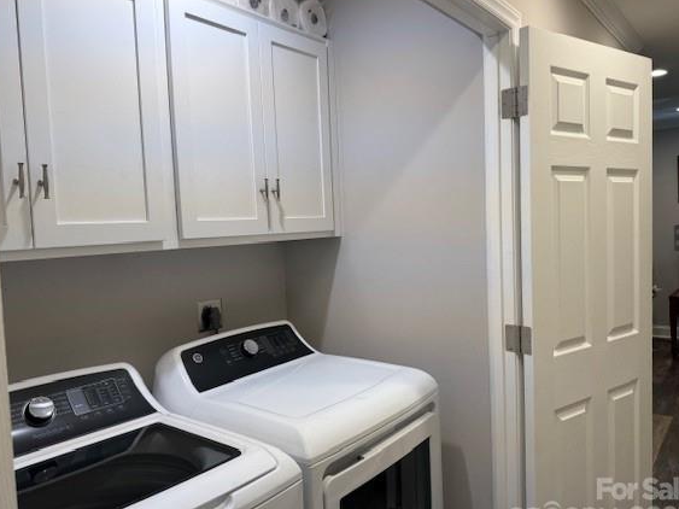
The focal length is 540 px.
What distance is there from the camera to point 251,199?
1829 millimetres

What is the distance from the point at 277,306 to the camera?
2389mm

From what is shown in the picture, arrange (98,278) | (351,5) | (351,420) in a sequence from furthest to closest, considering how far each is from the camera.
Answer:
(351,5)
(98,278)
(351,420)

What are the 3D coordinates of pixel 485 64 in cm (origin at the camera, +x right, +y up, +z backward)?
(46, 60, -173)

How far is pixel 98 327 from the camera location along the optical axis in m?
1.74

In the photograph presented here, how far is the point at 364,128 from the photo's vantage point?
82.6 inches

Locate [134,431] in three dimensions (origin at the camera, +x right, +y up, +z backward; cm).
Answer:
(-53, -46, -141)

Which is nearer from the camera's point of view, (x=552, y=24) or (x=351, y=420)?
(x=351, y=420)

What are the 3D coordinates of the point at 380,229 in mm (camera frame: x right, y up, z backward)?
(158, 95, -2098)

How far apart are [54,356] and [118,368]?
22 cm

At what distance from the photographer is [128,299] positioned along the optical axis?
5.98ft

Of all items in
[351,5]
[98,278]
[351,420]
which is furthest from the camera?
[351,5]

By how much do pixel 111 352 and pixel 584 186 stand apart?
1.64 metres

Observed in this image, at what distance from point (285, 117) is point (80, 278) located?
34.3 inches

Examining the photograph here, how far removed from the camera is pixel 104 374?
154cm

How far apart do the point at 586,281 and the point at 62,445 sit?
63.8 inches

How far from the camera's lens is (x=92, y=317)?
172 centimetres

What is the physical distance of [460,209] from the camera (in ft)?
6.15

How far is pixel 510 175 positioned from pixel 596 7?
1283 mm

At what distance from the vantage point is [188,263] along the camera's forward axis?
2011mm

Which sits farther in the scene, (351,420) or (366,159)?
(366,159)

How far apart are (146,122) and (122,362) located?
0.79 metres

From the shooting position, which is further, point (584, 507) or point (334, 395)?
point (584, 507)
